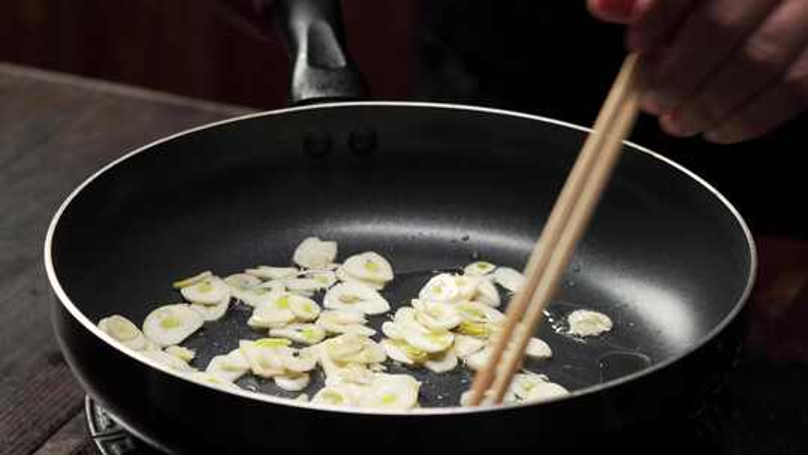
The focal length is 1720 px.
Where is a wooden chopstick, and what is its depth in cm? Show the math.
Position in the image: (563, 234)
Opposite edges: (476, 404), (635, 57)
Size in the image = sqrt((635 - 476)**2 + (404 - 57)**2) = 382 px
True size ~ 13.3 cm
Depth = focal length * true size / size in the image = 1720 * 13.3 / 382 = 59.9 cm
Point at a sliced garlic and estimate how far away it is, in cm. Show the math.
Position in the image: (355, 300)
Opposite edges: (325, 295), (389, 304)
Size in the image = sqrt((389 - 325)**2 + (304 - 295)**2) = 65 px
True size ~ 2.7 cm
Depth = focal length * true size / size in the image = 1720 * 2.7 / 65 = 71.4 cm
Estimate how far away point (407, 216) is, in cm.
78.5
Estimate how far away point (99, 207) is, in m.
0.70
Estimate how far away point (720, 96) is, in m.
0.63
